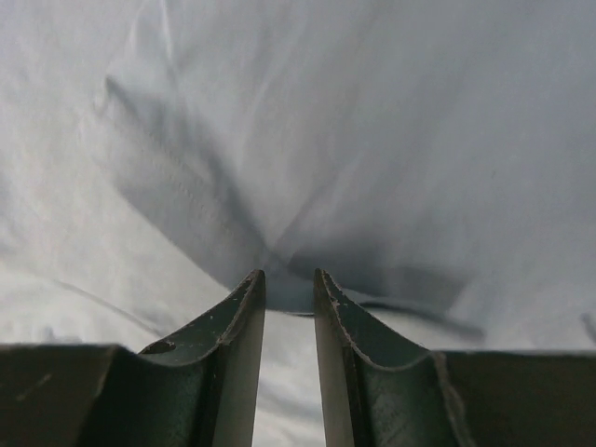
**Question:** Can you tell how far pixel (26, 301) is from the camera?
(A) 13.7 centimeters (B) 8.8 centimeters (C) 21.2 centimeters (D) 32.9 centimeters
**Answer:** (C)

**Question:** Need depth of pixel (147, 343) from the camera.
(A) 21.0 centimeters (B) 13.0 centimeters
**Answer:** (A)

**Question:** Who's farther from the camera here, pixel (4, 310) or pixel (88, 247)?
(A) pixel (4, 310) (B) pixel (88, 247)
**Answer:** (A)

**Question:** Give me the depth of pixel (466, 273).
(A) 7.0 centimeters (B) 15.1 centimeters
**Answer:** (B)

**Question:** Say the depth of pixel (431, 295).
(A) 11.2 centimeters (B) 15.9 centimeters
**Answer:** (B)

